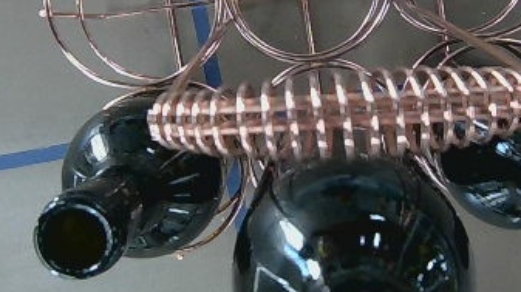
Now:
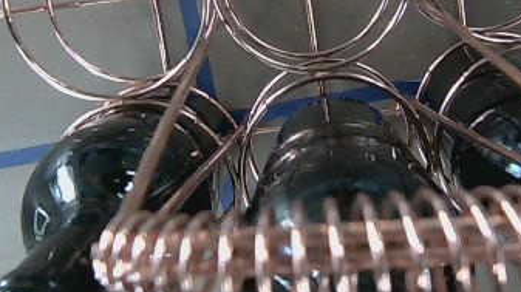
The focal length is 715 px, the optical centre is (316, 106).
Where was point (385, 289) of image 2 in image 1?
[352, 142]
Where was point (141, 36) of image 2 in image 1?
[158, 45]
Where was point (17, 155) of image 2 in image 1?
[46, 152]
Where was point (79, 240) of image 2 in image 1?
[117, 177]
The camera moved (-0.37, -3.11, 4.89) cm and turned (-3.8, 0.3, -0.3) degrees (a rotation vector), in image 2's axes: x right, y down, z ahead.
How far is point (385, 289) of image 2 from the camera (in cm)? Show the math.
In image 1: (352, 142)
Lens distortion: small
Corrected for the turn = (352, 142) rotated by (3.8, -0.3, 0.3) degrees = (348, 95)
Disparity in y = 95 - 289 = -194 px
Pixels from centre = 95 - 106 = -11 px
Depth = (focal length × move down - pixels from centre × move ahead) / disparity = (715 × (-3.11) - (-11) × 4.89) / (-194) = (-2223.65 - (-53.79)) / (-194) = -2169.86 / (-194) = 11.2 cm
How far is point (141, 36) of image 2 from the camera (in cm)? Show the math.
In image 1: (158, 45)
Lens distortion: small
Corrected for the turn = (158, 45) rotated by (3.8, -0.3, 0.3) degrees = (153, -4)
Disparity in y = -4 - 36 = -40 px
Pixels from centre = -4 - 106 = -110 px
Depth = (focal length × move down - pixels from centre × move ahead) / disparity = (715 × (-3.11) - (-110) × 4.89) / (-40) = (-2223.65 - (-537.9)) / (-40) = -1685.75 / (-40) = 42.1 cm
